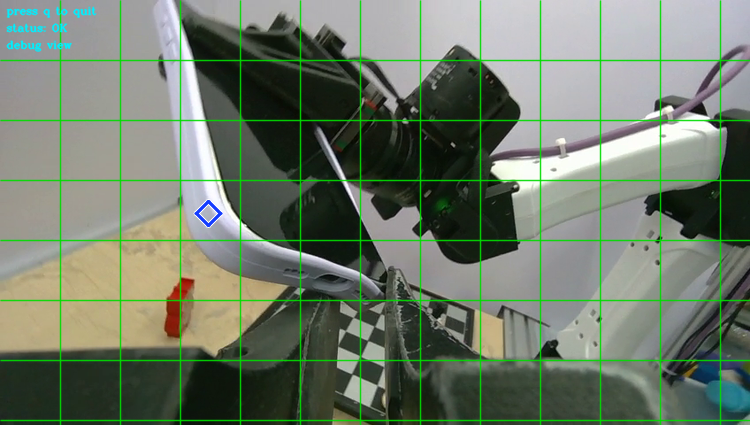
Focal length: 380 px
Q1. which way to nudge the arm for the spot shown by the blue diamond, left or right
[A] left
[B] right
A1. A

